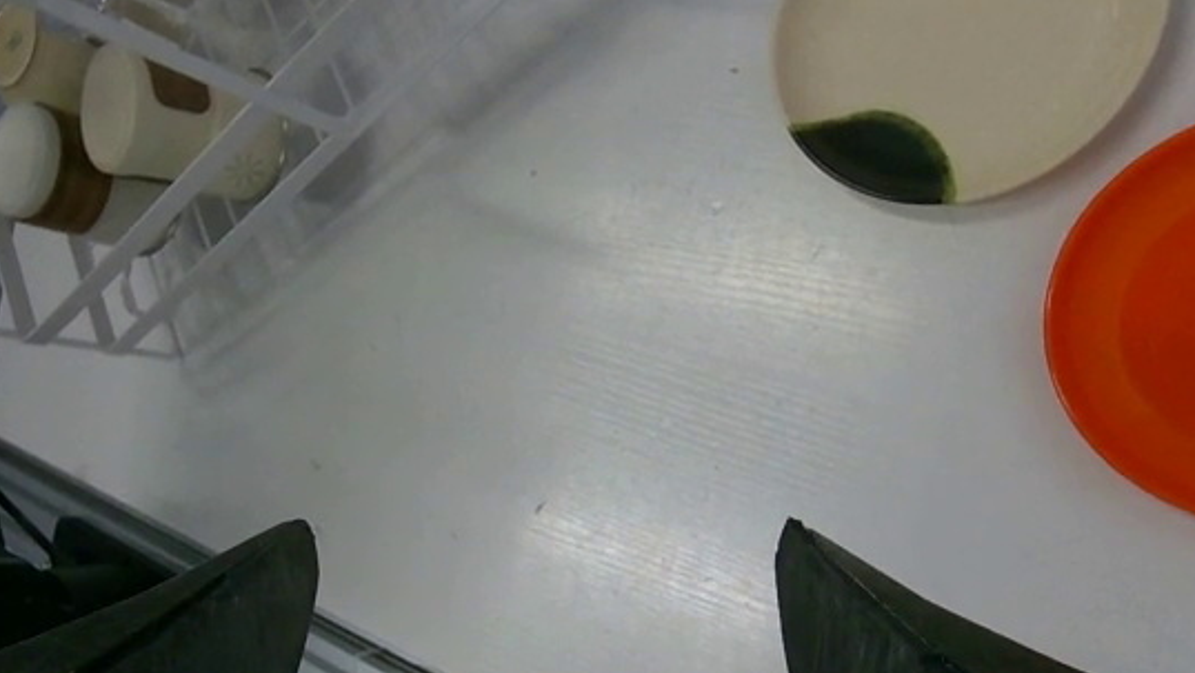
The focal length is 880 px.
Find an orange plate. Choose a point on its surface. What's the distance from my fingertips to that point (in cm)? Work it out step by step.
Where the fingertips would meet: pixel (541, 544), depth ≈ 14.9 cm
Orange plate: pixel (1156, 312), depth ≈ 32.6 cm
Forward = object depth − fingertip depth = 32.6 − 14.9 = 17.7 cm
Right of the fingertips ≈ 22.5 cm
Down from the fingertips ≈ -6.5 cm
Total distance = √(forward² + right² + down²) = √(17.7² + 22.5² + (-6.5)²) = 29.4 cm
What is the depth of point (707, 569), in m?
0.417
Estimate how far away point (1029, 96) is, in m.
0.355
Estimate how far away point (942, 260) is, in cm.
37.0
